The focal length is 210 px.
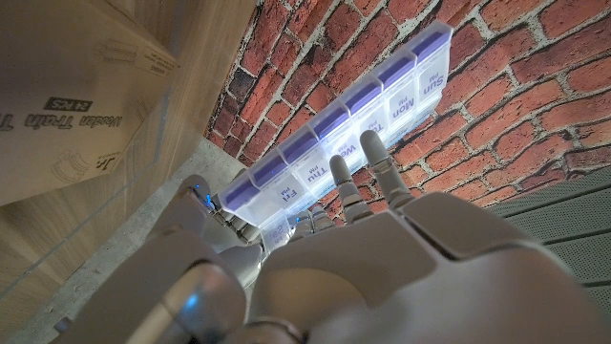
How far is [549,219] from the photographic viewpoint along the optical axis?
1115 millimetres

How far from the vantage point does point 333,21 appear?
471 mm

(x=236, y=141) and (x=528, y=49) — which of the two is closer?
(x=528, y=49)

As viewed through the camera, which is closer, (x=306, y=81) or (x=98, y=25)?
(x=98, y=25)

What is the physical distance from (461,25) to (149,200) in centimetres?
93.6

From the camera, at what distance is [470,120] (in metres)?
0.516

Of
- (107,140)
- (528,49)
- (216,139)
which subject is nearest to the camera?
(107,140)

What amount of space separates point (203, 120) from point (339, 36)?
0.476 meters

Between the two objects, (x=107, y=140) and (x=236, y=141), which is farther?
(x=236, y=141)

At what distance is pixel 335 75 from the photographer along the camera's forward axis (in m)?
0.544

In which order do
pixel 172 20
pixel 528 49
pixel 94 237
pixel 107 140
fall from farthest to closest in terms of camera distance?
1. pixel 94 237
2. pixel 528 49
3. pixel 172 20
4. pixel 107 140

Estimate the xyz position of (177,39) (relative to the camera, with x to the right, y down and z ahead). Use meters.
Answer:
(-0.184, -0.188, 0.316)

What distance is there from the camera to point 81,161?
0.614 feet

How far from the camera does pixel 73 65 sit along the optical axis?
0.420ft

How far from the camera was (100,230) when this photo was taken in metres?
0.527

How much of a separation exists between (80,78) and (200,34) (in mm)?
283

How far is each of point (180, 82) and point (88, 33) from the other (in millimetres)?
316

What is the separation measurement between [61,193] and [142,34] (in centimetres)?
30.3

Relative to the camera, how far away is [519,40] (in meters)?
0.409

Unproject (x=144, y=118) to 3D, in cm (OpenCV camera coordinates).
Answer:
(-17.1, -6.0, 23.3)

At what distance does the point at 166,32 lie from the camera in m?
0.285

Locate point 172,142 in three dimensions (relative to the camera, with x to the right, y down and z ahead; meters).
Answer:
(-0.344, -0.085, 0.568)

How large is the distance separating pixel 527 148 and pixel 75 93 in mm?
806
